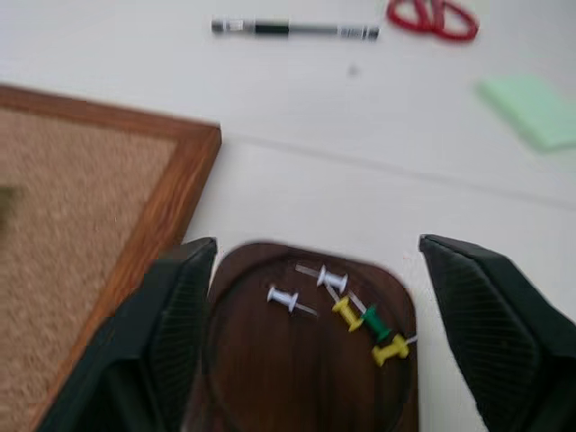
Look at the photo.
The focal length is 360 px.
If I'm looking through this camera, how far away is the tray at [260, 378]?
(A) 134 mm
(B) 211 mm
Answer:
A
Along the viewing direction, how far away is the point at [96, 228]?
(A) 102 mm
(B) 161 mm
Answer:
B
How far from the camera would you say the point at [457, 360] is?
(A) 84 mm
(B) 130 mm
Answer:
A
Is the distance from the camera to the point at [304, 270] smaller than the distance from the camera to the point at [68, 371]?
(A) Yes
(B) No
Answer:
B
